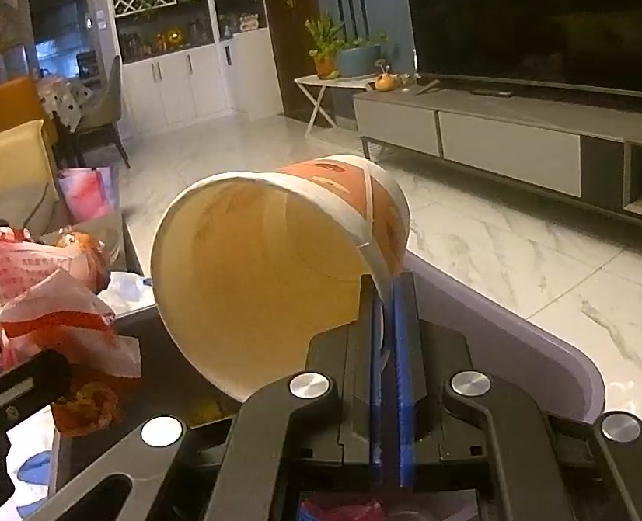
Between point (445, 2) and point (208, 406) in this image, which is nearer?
point (208, 406)

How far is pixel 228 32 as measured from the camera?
4324 mm

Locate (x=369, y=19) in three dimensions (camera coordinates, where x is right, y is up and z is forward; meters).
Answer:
(0.260, 1.394, 2.540)

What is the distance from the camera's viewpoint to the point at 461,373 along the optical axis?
0.083 meters

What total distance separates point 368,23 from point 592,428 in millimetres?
2867

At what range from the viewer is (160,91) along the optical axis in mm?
4483

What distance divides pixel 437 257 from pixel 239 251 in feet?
4.466

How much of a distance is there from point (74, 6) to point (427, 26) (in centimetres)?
395.5

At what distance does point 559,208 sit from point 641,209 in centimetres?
50.7

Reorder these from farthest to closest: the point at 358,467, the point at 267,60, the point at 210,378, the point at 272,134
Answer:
the point at 267,60
the point at 272,134
the point at 210,378
the point at 358,467

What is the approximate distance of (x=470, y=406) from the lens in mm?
76

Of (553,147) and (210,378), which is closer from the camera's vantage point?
(210,378)

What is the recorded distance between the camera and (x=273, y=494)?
63 millimetres

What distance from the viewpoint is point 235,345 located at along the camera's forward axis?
141 mm

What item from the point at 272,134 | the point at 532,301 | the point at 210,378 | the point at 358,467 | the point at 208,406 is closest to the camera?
the point at 358,467

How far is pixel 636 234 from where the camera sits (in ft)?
4.072

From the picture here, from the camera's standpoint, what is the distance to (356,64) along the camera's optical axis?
2.387 metres

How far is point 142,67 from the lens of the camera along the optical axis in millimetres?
4362

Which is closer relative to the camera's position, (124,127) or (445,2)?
(445,2)

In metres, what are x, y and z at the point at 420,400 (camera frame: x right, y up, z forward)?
(0.017, -0.025, 0.081)

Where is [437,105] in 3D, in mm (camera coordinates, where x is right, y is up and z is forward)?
(434, 578, 1704)

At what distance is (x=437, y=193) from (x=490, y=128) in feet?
1.572

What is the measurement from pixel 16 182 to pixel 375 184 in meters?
2.217
